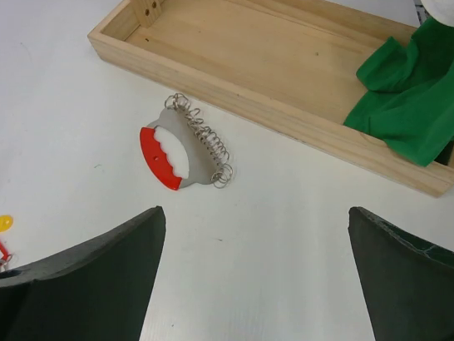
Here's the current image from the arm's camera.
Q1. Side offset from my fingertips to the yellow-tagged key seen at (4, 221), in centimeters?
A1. 33.3 centimeters to the left

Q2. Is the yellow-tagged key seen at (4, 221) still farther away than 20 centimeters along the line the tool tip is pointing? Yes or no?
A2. no

